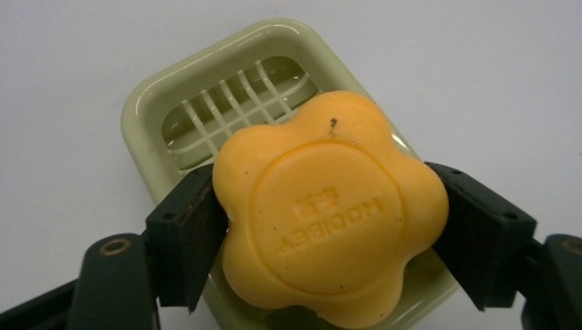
Question: Check: the green soap dish near column 147, row 103 nearer than 60 mm to camera?
Answer: no

Question: Depth estimate for the spot at column 173, row 205, please. Give it in millimeters.
Answer: 71 mm

Question: i need the depth for the flower-shaped orange soap near column 330, row 212
Give it in millimeters.
Answer: 65 mm

Question: Judging from the image, how far is the flower-shaped orange soap near column 330, row 212 from the green soap dish near column 147, row 103? Give it in millimeters.
Answer: 84 mm

Question: Give me the direct distance from the spot at column 85, row 195 to the spot at column 238, row 63. Give it in millimeters.
Answer: 89 mm

